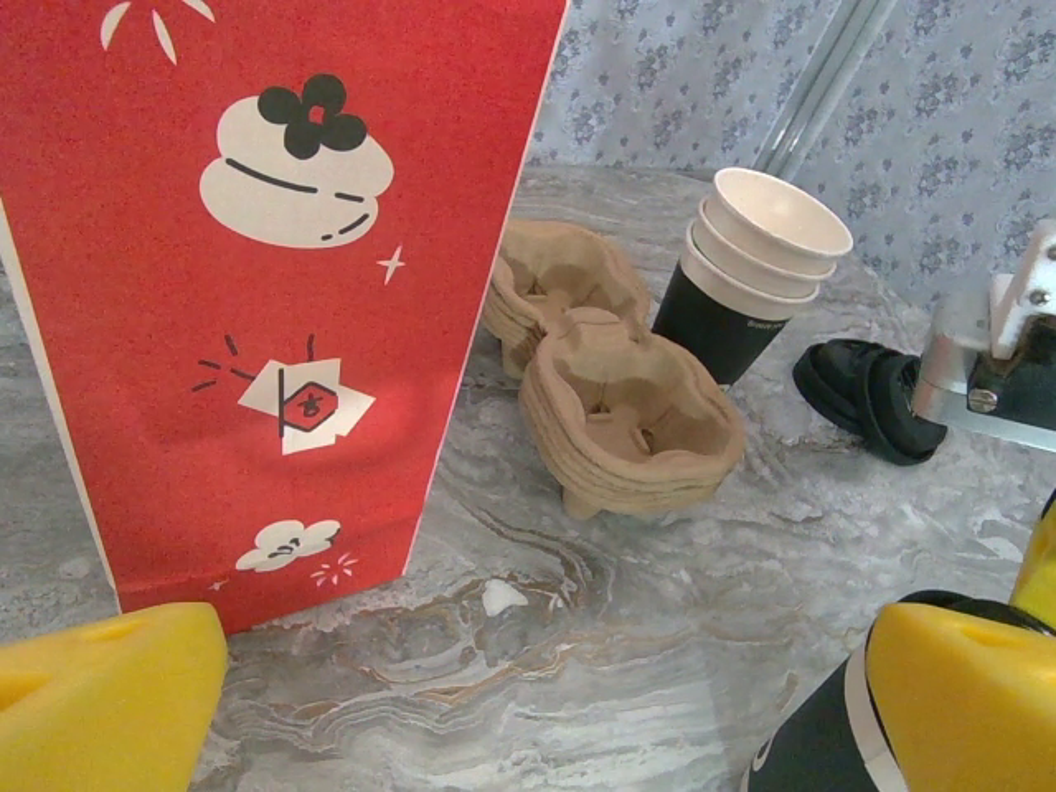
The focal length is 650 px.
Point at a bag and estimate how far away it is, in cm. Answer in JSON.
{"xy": [279, 299], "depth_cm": 16.1}
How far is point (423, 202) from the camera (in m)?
0.161
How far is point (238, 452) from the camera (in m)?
0.189
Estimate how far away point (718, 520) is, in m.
0.385
